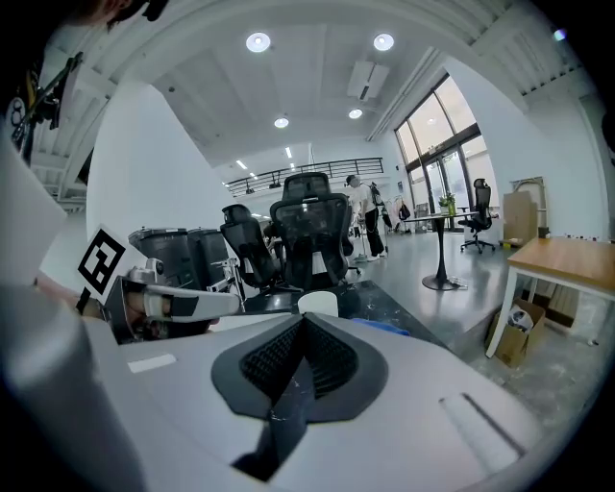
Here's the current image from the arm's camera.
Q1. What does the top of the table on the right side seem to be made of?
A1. Light brown wood

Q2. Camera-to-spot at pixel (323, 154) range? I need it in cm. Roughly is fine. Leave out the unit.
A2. 539

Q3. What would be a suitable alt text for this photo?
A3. A fisheye view from a gripper shows black office chairs, tables and a person in a white-walled room.

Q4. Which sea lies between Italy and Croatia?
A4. The Adriatic Sea lies between Italy and Croatia.

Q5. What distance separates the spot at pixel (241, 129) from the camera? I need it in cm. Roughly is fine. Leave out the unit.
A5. 430

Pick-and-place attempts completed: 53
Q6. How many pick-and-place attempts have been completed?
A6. 53 attempts

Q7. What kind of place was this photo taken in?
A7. It is a bright, high-ceilinged indoor workspace with white walls and tall windows.

